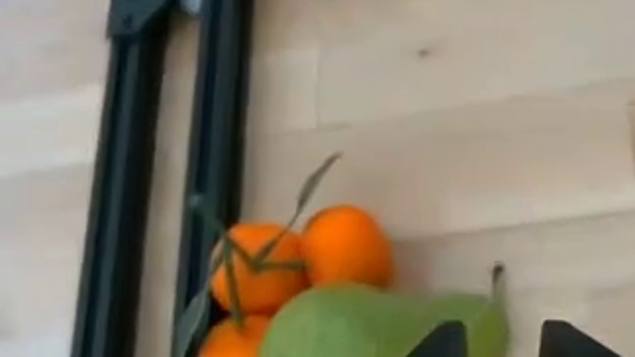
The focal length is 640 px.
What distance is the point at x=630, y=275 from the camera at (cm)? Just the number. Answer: 24.3
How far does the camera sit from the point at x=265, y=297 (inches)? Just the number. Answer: 10.9
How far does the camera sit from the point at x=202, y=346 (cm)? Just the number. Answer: 27.5
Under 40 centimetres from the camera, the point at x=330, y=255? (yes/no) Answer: yes
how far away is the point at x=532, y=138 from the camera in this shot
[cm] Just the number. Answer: 28.4
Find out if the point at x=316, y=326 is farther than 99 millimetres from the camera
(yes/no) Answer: yes
